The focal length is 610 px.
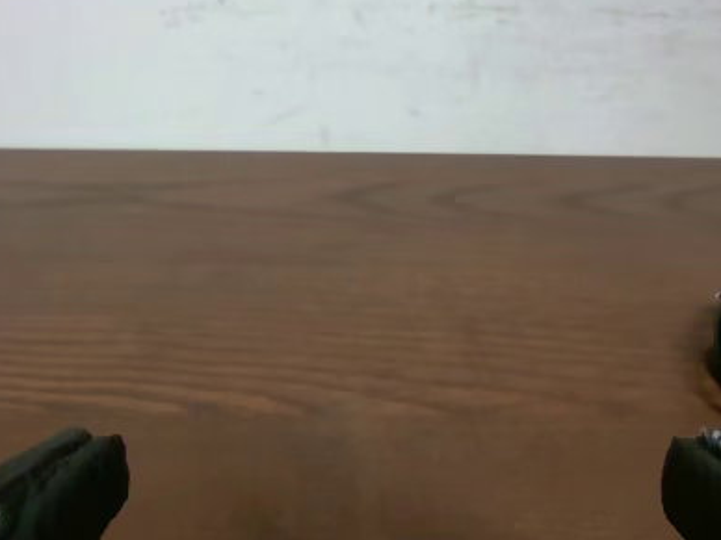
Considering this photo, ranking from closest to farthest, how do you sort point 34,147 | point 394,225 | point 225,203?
point 394,225
point 225,203
point 34,147

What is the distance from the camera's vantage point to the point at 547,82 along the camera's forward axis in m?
0.561

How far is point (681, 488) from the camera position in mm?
98

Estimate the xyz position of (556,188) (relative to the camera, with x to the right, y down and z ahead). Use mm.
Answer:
(179, -75, 539)

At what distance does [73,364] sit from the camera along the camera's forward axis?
0.361 metres

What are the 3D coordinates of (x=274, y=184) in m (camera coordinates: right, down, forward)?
(-0.078, -0.078, 0.555)

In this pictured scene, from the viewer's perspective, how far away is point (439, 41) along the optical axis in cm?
54.6

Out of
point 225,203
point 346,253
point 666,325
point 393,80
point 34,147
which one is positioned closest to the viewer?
point 666,325

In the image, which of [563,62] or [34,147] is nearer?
[563,62]

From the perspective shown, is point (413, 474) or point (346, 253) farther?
point (346, 253)

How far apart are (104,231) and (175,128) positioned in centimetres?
16.4

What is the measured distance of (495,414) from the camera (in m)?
0.319

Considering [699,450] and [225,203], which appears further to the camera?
[225,203]

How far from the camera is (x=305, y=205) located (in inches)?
20.44

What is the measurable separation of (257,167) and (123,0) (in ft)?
0.616

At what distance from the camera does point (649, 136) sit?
585mm

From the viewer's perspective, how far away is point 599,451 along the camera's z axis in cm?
29.6

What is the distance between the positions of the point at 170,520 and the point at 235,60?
427 mm

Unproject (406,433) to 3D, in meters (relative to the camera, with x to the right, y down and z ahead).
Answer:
(0.024, 0.083, 0.310)

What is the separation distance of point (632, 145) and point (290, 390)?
44.7cm

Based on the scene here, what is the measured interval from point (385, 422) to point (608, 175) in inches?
14.64

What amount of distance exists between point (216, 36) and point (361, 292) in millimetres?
303

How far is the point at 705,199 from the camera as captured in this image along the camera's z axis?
20.38 inches
